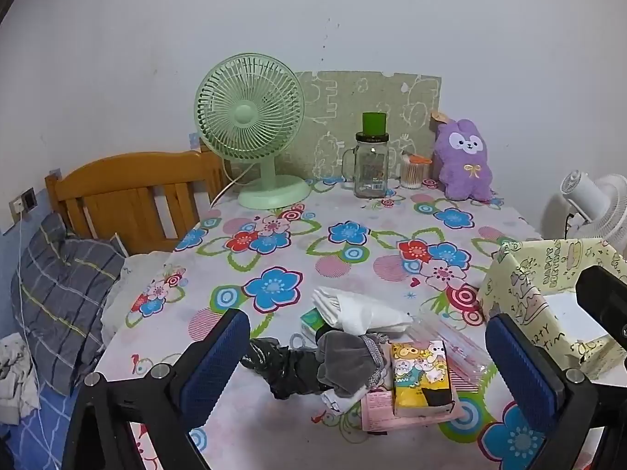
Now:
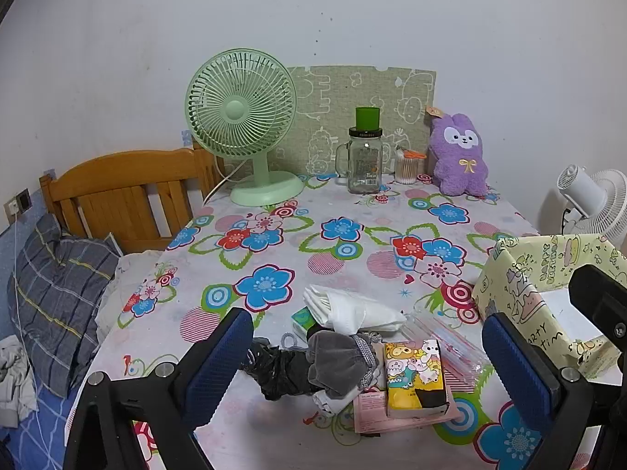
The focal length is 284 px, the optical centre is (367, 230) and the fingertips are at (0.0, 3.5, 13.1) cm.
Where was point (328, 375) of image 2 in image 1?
[337, 374]
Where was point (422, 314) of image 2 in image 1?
[427, 316]
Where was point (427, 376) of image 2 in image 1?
[434, 376]
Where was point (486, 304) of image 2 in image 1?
[491, 306]
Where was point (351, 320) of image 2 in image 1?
[359, 320]
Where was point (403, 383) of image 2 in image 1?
[410, 382]
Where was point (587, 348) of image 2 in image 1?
[588, 348]
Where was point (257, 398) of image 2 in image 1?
[266, 397]
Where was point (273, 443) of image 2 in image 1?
[282, 441]
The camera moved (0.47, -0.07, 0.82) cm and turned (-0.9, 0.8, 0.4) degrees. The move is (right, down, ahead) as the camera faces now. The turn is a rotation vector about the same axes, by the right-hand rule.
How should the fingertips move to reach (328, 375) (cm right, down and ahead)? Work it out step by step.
In image 1: (337, 374)
Lens distortion: too large to triangulate
Depth ≈ 19.6 cm
Right of the camera ≈ -3.0 cm
Down from the camera ≈ 11.2 cm
Offset = (right, down, depth) − fingertips = (-3.0, 11.2, 19.6) − (0.0, 3.5, 13.1) = (-3.0, 7.7, 6.5) cm
Between the fingers? no
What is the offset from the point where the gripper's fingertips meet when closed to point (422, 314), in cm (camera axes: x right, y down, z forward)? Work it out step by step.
In image 1: (427, 316)
Lens distortion: small
Without the rotation = (427, 316) rotated by (0.9, -0.8, -0.4) degrees = (423, 311)
Shift in y = 311 − 314 = -3 px, too small to triangulate
Depth ≈ 28.9 cm
Right of the camera ≈ 5.9 cm
Down from the camera ≈ 8.9 cm
Offset = (right, down, depth) − fingertips = (5.9, 8.9, 28.9) − (0.0, 3.5, 13.1) = (5.9, 5.4, 15.8) cm
Between the fingers? no
